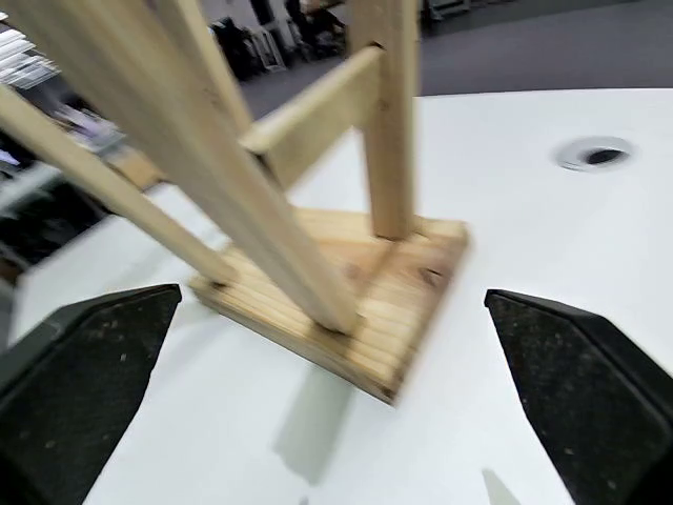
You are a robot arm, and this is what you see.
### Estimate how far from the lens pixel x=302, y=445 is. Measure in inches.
It's roughly 7.3 inches from the lens.

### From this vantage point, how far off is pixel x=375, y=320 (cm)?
The camera is 20.2 centimetres from pixel x=375, y=320.

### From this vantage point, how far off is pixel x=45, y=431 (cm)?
5.3 centimetres or so.

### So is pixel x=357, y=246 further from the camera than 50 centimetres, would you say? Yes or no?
No

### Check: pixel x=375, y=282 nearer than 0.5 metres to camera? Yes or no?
Yes

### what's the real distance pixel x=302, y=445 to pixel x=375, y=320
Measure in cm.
That's roughly 8.5 centimetres.

